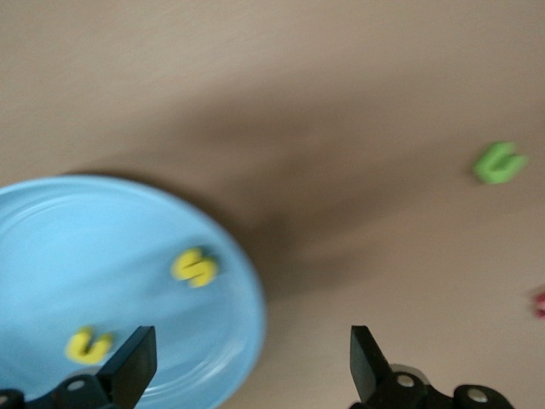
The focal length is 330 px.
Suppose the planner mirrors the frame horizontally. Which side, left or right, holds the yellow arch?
right
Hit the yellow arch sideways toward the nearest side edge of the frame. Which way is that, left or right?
left
